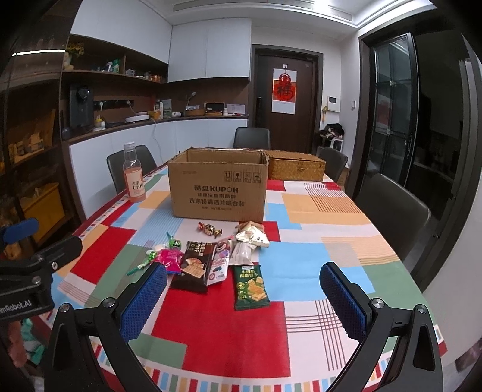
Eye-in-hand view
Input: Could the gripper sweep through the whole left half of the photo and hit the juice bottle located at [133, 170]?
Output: Yes.
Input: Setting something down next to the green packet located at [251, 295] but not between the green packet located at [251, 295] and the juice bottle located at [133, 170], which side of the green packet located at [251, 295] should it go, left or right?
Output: Right.
